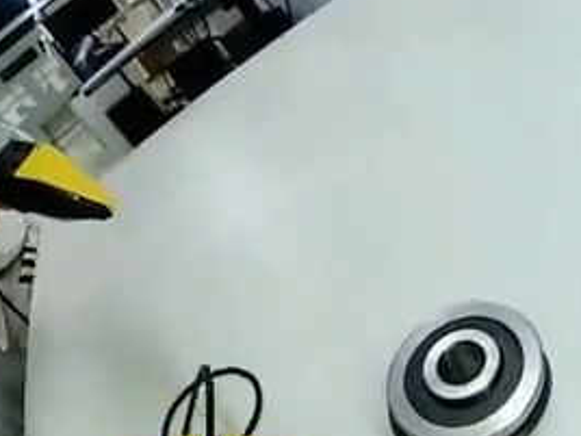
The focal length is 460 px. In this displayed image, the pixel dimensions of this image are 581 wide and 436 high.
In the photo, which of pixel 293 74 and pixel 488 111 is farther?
pixel 293 74

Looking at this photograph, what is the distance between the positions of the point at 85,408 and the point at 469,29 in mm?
344

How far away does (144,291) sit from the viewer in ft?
0.84

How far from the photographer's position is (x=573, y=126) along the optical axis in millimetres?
169

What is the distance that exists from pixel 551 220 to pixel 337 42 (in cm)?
35.2

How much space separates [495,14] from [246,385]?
305 millimetres

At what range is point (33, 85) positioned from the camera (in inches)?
143.48

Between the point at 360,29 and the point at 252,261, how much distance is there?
316mm

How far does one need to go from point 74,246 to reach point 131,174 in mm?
113

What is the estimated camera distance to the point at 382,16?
43.0cm

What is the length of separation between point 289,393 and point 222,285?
0.08 m

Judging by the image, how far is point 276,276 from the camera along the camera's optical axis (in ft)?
0.67

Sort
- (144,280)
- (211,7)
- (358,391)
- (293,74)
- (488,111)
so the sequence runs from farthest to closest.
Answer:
(211,7) > (293,74) > (144,280) > (488,111) > (358,391)

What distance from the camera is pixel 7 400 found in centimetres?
23.7

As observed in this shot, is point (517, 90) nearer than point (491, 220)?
No

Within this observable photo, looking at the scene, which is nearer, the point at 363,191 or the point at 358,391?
the point at 358,391

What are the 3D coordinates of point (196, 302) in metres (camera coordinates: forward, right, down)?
(0.221, -0.046, 0.042)

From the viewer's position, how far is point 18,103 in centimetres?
361.5

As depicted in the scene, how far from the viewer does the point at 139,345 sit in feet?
0.71

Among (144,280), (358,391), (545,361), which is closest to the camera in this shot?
(545,361)

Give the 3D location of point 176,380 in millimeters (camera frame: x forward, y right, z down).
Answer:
(181, -46, 69)

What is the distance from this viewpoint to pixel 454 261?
6.19 inches

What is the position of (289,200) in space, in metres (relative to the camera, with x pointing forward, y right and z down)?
(0.251, 0.000, -0.009)
